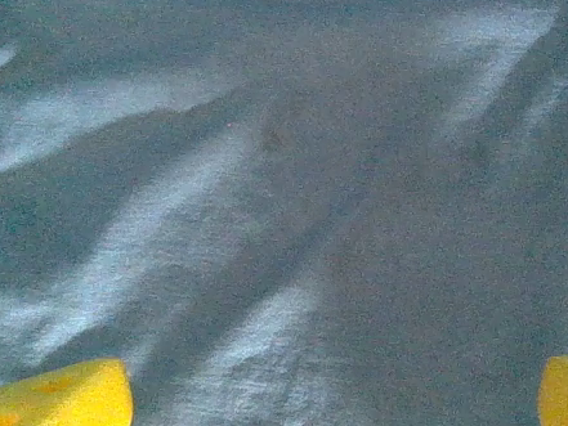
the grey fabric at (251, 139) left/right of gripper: left
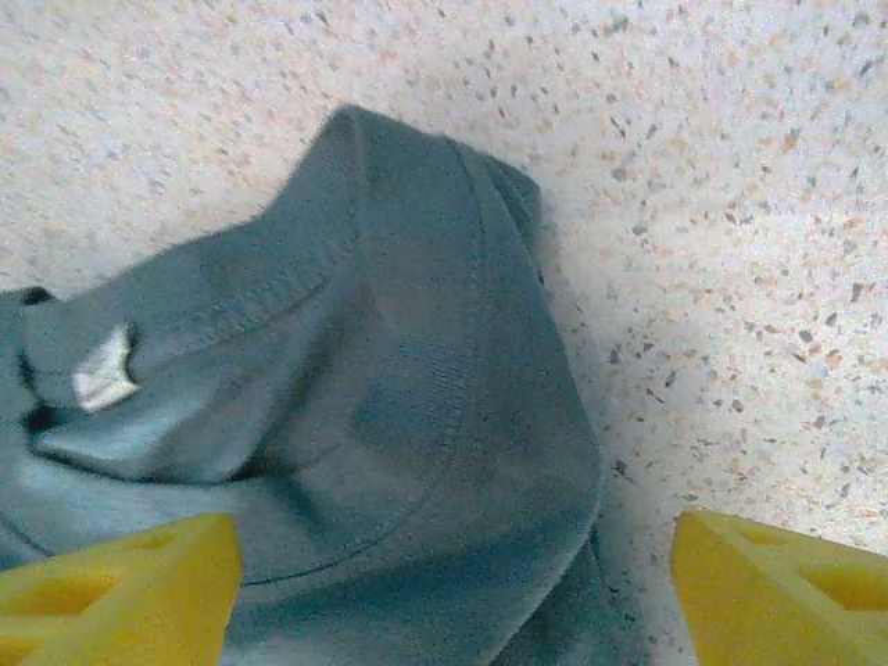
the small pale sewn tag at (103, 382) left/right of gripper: left
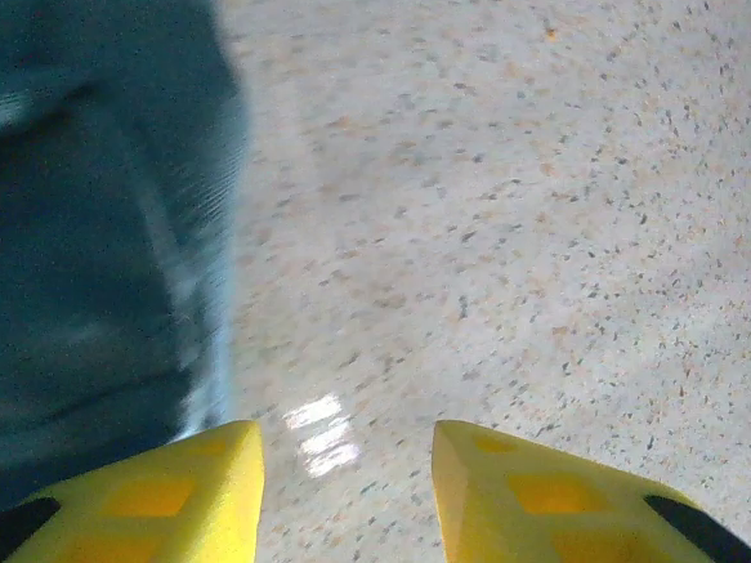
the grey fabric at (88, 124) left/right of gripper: left
